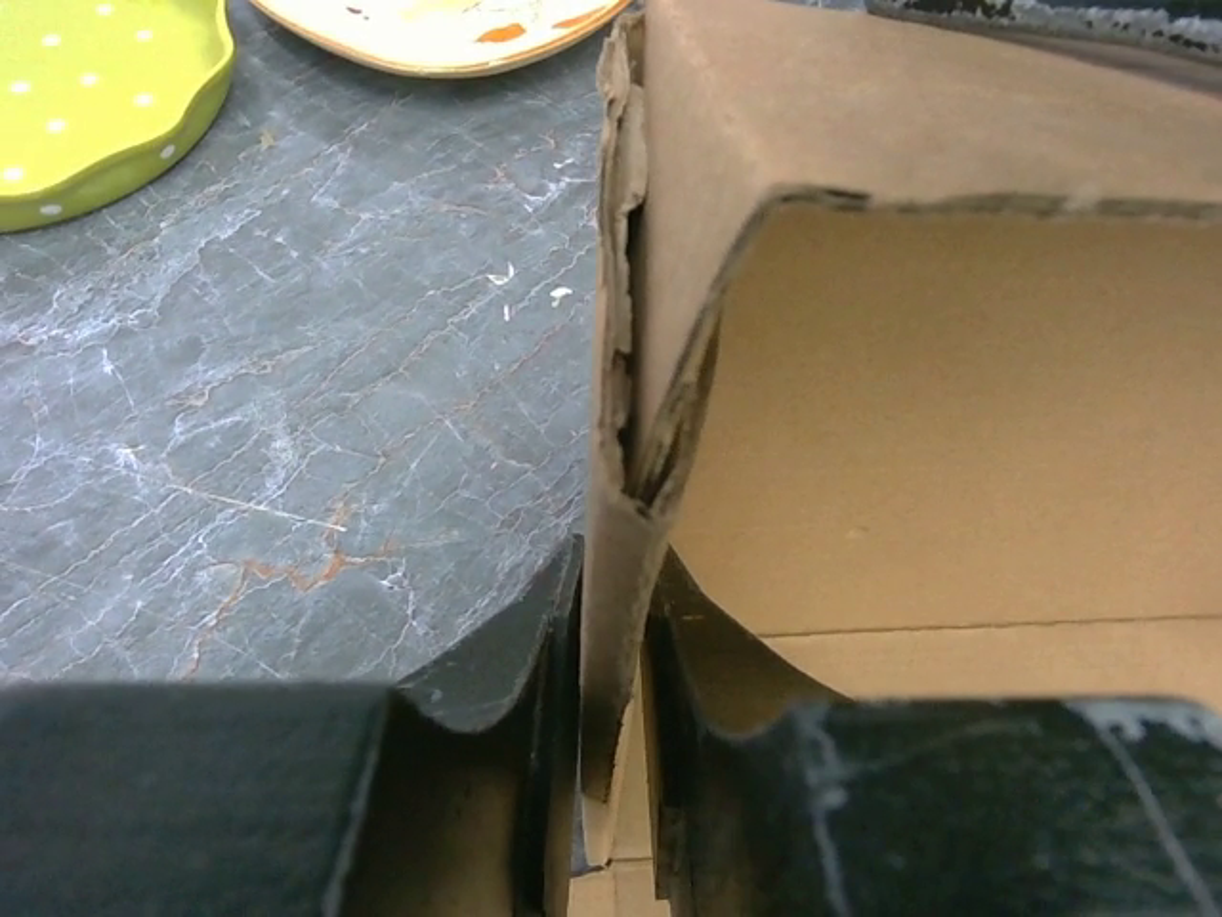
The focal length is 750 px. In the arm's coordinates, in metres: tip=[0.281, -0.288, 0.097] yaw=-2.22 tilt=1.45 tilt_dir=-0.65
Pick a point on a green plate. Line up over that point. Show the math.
Green plate: at (111, 85)
Going straight down, the gripper lands at: (596, 679)
Error right in the image ≈ -0.216 m
Error up in the image ≈ 0.244 m
Image right, in the arm's axes = (cos(yaw), sin(yaw)) = (cos(-2.22), sin(-2.22)) = (-0.605, -0.797)
Image up, in the arm's axes = (-sin(yaw), cos(yaw)) = (0.797, -0.605)
Move = error right × image right + error up × image up = -0.216 × (-0.605, -0.797) + 0.244 × (0.797, -0.605) = (0.325, 0.025) m
New position = tip + move = (0.281, -0.288) + (0.325, 0.025) = (0.606, -0.263) m
Length of the move = √(0.325² + 0.025²) = 0.326 m
Lined up already (within 0.02 m)? 0.326 ≥ 0.02, so no
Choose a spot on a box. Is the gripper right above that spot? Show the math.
Box: at (909, 344)
Going straight down, the gripper lands at: (596, 679)
Error right in the image ≈ 0.058 m
Error up in the image ≈ 0.036 m
Image right, in the arm's axes = (cos(yaw), sin(yaw)) = (cos(-2.22), sin(-2.22)) = (-0.605, -0.797)
Image up, in the arm's axes = (-sin(yaw), cos(yaw)) = (0.797, -0.605)
Move = error right × image right + error up × image up = 0.058 × (-0.605, -0.797) + 0.036 × (0.797, -0.605) = (-0.006, -0.068) m
New position = tip + move = (0.281, -0.288) + (-0.006, -0.068) = (0.275, -0.356) m
Length of the move = √((-0.006)² + (-0.068)²) = 0.068 m
Lined up (within 0.02 m)? 0.068 ≥ 0.02, so no
